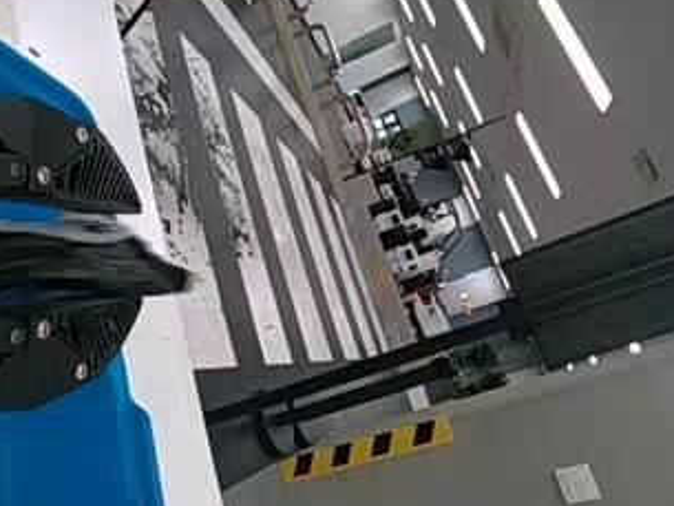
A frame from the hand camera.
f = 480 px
**Question:** Depth estimate for pixel 507,412, please. Use cm.
**Answer:** 200

**Question:** What depth does the camera see pixel 175,339 at? Use cm.
**Answer:** 43

**Question:** Please tell me the depth of pixel 279,166 as seen from the camera. Use cm.
**Answer:** 429

**Question:** In terms of distance from the camera, does pixel 257,303 exceed pixel 120,478?
**Answer:** Yes

